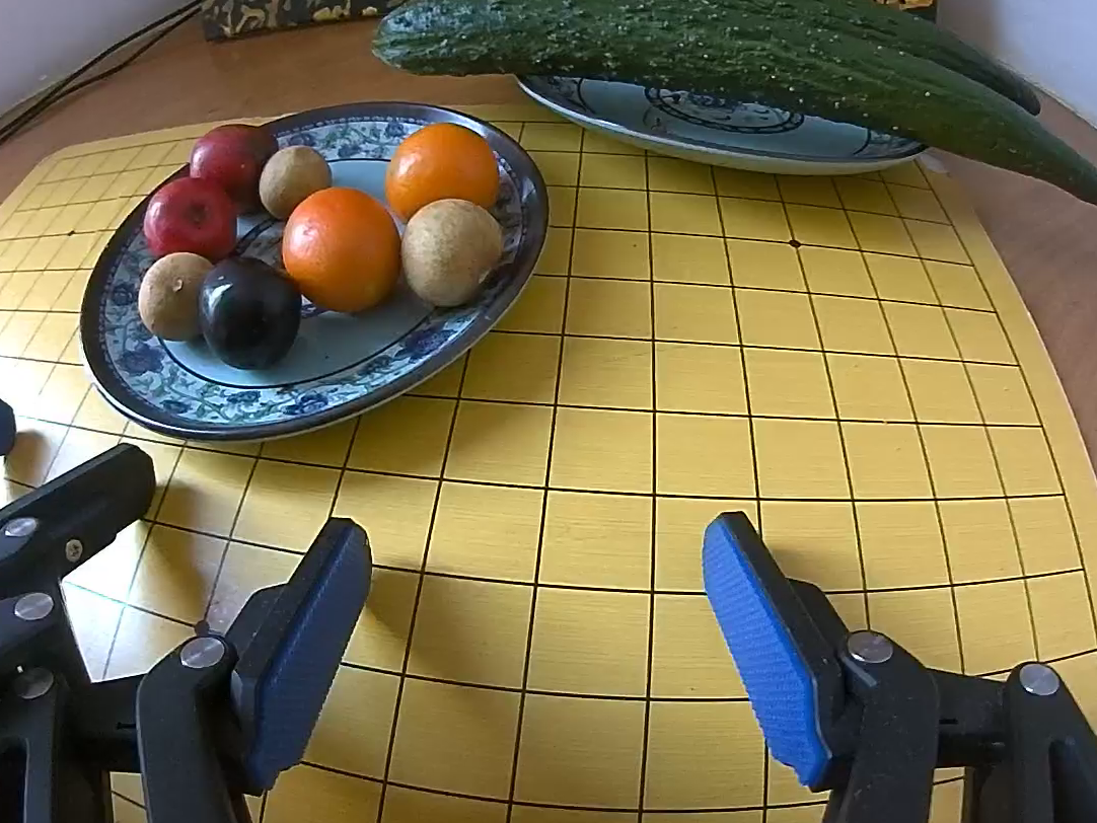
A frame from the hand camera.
How far away does the brown round fruit near column 449, row 243 sit from the point where this was shot? I need it in inches.
=> 5.7 in
Can I get the width of the brown round fruit near column 449, row 243? I need it in inches.
=> 1.0 in
From this vantage point, how far off is the plate near column 343, row 367? I need it in inches.
=> 6.0 in
